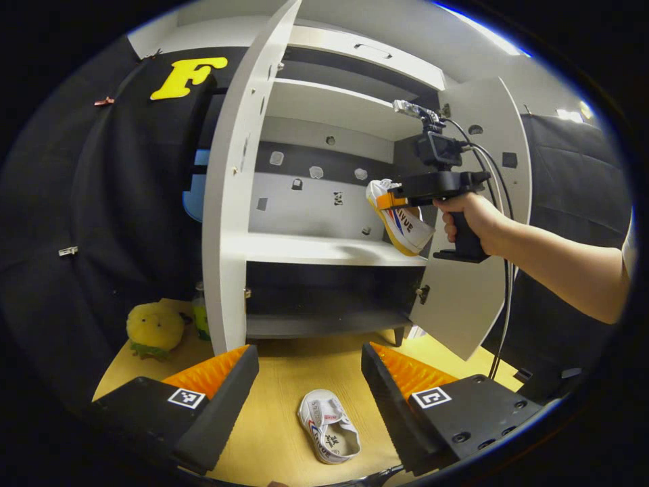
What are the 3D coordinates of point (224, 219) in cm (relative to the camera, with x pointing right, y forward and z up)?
(-7.6, 15.1, 2.1)

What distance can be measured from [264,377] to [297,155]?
72.9 cm

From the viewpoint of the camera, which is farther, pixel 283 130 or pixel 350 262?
pixel 283 130

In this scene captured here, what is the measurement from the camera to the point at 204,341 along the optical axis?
48.4 centimetres

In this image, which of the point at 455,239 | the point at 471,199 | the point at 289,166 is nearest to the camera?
the point at 471,199

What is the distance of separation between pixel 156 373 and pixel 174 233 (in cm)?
55.0

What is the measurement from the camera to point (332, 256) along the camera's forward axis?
1.573ft

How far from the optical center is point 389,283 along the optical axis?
2.279 feet

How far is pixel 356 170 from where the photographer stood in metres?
0.703

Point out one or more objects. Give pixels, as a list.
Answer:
- white short sleeve (628, 249)

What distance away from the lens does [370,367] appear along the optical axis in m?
0.118

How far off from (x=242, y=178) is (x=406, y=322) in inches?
22.45

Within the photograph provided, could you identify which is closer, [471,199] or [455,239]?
[471,199]

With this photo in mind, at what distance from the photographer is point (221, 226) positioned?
144 mm

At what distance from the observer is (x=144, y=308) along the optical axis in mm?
393

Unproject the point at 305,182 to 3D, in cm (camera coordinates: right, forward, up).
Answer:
(-6.0, 67.2, 22.5)

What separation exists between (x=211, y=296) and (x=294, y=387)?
41.2 centimetres

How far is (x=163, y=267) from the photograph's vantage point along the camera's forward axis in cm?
65.5
